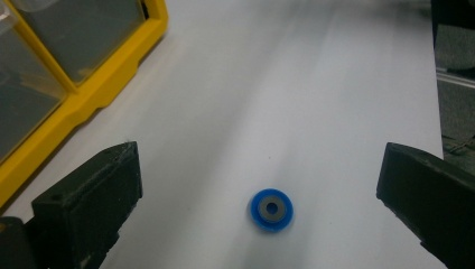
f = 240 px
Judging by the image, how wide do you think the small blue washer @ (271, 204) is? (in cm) 2.8
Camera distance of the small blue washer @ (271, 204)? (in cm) 17.1
